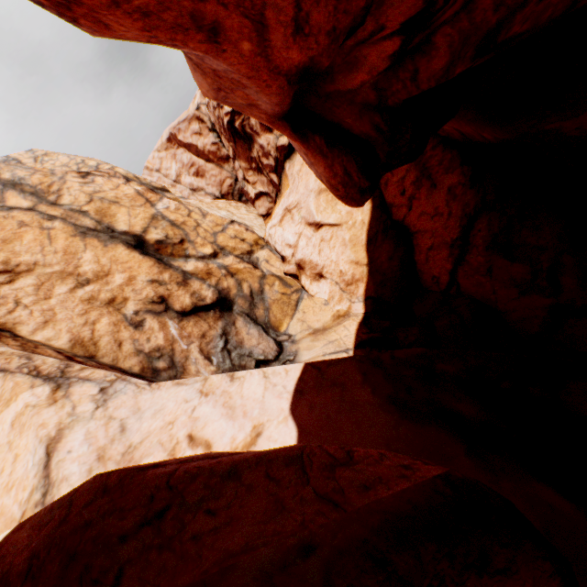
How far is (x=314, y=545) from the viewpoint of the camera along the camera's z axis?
45.4 inches

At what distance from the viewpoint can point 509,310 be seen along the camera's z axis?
11.3 m

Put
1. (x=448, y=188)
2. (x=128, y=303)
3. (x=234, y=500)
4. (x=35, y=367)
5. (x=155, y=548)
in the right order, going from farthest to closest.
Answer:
1. (x=128, y=303)
2. (x=448, y=188)
3. (x=35, y=367)
4. (x=234, y=500)
5. (x=155, y=548)

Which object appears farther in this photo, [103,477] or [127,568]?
[103,477]

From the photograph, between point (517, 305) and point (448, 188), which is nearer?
point (517, 305)

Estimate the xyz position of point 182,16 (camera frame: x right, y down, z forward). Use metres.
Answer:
(-0.87, -2.19, 2.32)

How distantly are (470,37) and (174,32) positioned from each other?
10.3 feet

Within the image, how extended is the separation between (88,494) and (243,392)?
4959mm

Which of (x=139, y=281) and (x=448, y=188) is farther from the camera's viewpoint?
(x=139, y=281)

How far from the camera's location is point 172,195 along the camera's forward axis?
20.2 metres

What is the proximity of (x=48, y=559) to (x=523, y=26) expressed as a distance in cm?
536

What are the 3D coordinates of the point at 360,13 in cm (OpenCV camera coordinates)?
(68, -281, 294)

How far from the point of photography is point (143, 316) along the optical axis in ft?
43.4

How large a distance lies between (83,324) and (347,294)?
1210 centimetres

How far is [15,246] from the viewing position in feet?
40.5

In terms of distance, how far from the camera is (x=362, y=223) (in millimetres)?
15727

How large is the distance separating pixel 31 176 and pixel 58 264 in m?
5.61

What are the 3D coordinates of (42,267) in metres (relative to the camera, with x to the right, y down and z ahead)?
(-10.61, -1.11, 12.41)

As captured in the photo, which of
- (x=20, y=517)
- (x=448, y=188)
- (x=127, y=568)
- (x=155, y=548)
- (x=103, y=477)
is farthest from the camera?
(x=448, y=188)

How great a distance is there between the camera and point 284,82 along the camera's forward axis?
3.65m

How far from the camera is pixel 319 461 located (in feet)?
5.71

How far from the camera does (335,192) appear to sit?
23.8ft

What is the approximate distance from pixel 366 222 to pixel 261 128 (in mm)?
9165
